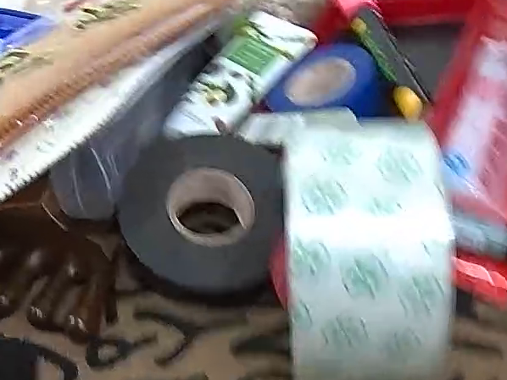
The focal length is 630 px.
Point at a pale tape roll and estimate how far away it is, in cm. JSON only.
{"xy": [370, 226], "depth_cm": 17.4}
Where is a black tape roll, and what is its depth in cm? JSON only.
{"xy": [200, 211], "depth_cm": 27.5}
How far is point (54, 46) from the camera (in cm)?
26.8
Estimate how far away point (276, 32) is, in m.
0.34
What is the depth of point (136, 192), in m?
0.26
